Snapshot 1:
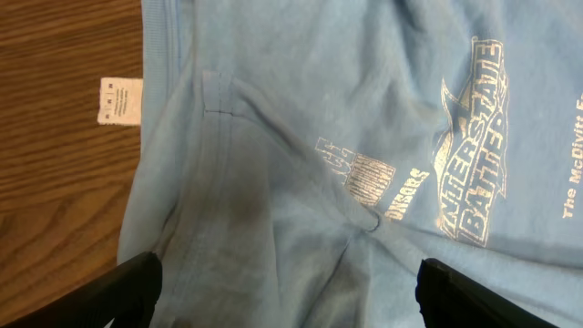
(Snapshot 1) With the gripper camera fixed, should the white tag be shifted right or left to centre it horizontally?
right
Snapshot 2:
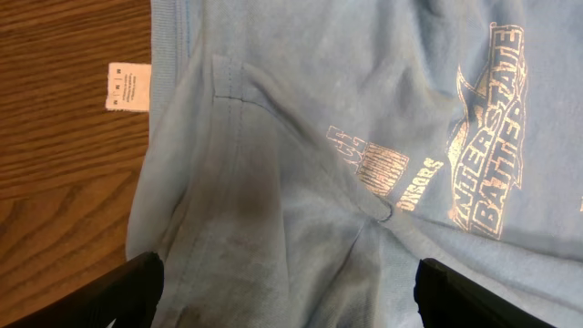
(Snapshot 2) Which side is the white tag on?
left
